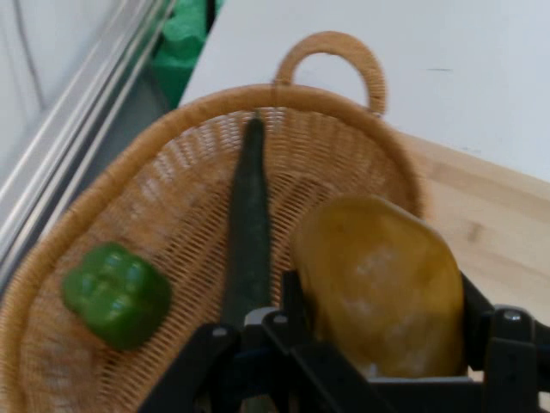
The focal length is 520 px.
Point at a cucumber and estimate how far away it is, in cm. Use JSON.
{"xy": [247, 292], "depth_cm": 36.1}
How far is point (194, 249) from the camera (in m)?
0.467
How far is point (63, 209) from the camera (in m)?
0.646
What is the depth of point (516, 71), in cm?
57.2
